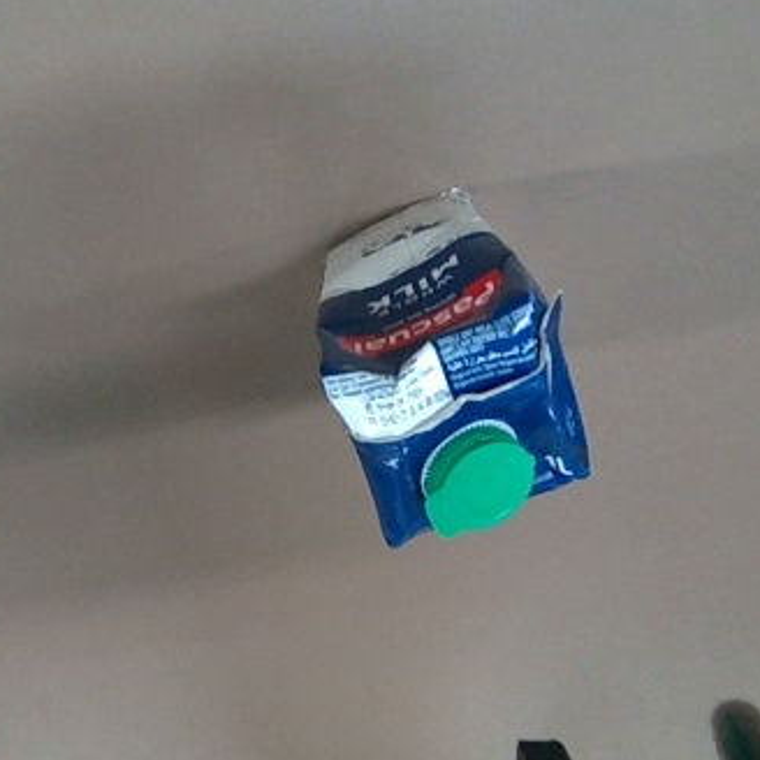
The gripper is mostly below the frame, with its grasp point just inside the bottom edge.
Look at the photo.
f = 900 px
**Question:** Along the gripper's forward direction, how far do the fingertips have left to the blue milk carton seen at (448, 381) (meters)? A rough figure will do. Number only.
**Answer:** 0.09

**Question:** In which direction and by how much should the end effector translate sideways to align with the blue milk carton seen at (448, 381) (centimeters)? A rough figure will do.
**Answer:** right 5

